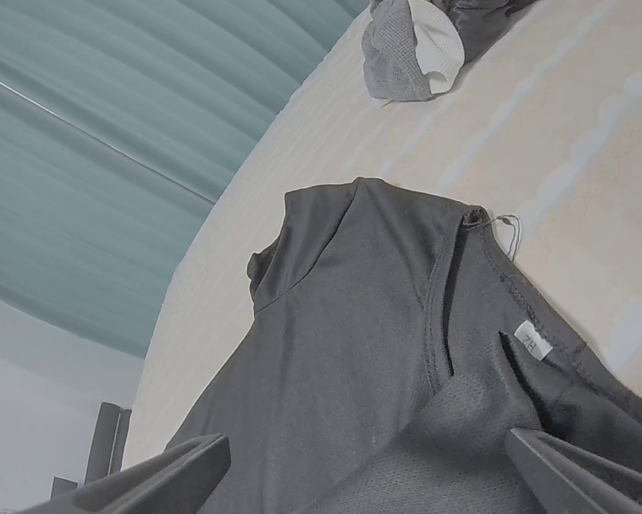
Q1. camera to the spot at pixel [130, 337] distance pls
(in cm) Format: JSON
A1. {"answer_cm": 227.4}

Q2. Check whether the distance from the camera to the spot at pixel [396, 449] is below 5.2 centimetres. Format: JSON
A2. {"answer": false}

Q3. How far is the spot at pixel [396, 449] from the spot at pixel [568, 160] in cm? Format: JSON
A3. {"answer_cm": 17.2}

Q4. Is the distance from the camera to the spot at pixel [639, 312] greater than the distance to the spot at pixel [172, 43]? Format: JSON
A4. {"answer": false}

Q5. Depth of the spot at pixel [453, 228] from the viewer in cm? Format: JSON
A5. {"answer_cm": 16.5}

Q6. Give the depth of the spot at pixel [568, 160] relative to the camera. (in cm) Format: JSON
A6. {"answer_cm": 12.9}

Q7. How far away from the viewer does the spot at pixel [124, 75] sit in cm? Format: JSON
A7. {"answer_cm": 127.9}

